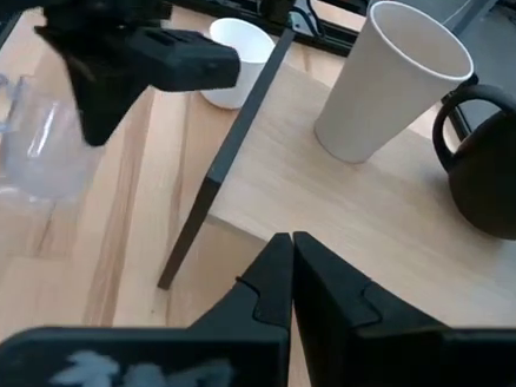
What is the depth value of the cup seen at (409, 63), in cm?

Approximately 23.3 cm.

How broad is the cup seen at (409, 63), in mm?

Close to 68 mm.

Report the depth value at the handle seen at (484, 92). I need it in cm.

27.8 cm, roughly.

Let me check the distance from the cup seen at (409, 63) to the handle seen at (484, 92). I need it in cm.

About 8.7 cm, straight-line.

